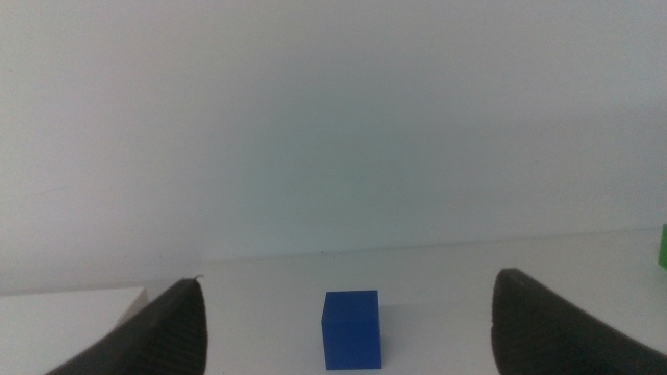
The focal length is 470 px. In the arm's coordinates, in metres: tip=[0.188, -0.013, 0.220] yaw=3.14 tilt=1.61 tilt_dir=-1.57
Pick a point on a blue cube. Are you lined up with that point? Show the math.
Blue cube: at (350, 328)
Spot straight below the gripper: below the picture
Error right in the picture ≈ 0.004 m
Error up in the picture ≈ 0.249 m
Picture right, in the arm's axes = (cos(yaw), sin(yaw)) = (cos(3.14), sin(3.14)) = (-1.000, 0.002)
Picture up, in the arm's axes = (-sin(yaw), cos(yaw)) = (-0.002, -1.000)
Move = error right × picture right + error up × picture up = 0.004 × (-1.000, 0.002) + 0.249 × (-0.002, -1.000) = (-0.004, -0.249) m
Target = tip + move = (0.188, -0.013) + (-0.004, -0.249) = (0.184, -0.262) m
Distance to move = √((-0.004)² + (-0.249)²) = 0.249 m
Lined up (within 0.02 m)? 0.249 ≥ 0.02, so no
